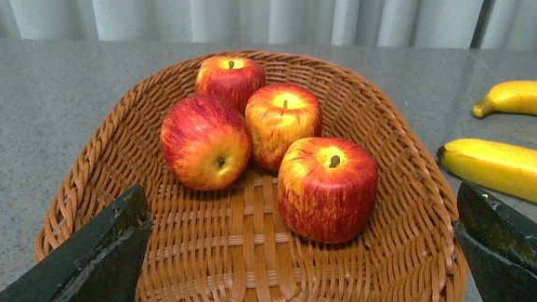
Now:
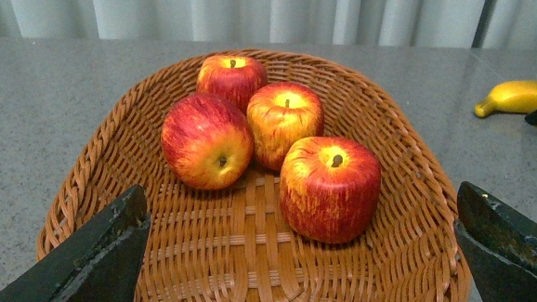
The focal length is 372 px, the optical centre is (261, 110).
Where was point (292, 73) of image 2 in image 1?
[290, 74]
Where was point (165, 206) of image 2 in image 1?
[164, 207]
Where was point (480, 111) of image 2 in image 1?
[478, 112]
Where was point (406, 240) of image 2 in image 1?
[403, 240]
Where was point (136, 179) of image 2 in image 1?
[134, 180]
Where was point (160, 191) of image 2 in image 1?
[159, 192]
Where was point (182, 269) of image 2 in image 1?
[181, 269]
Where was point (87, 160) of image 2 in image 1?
[86, 161]
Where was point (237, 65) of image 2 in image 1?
[235, 66]
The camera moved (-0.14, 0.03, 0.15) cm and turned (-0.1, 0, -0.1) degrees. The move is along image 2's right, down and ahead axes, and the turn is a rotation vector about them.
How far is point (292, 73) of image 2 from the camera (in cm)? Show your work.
Same point in image 1: (290, 74)
Lens distortion: small
With the camera's turn undone = (290, 74) rotated by (0.1, 0, 0.1) degrees = (290, 73)
Shift in x = 290 - 292 = -2 px, too small to triangulate
Depth by eye ≈ 40.8 cm
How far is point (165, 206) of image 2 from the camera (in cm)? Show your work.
Same point in image 1: (164, 207)
Lens distortion: small
With the camera's turn undone = (164, 207) rotated by (0.1, 0, 0.1) degrees = (164, 206)
Shift in x = 164 - 165 = -1 px, too small to triangulate
Depth by eye ≈ 29.0 cm
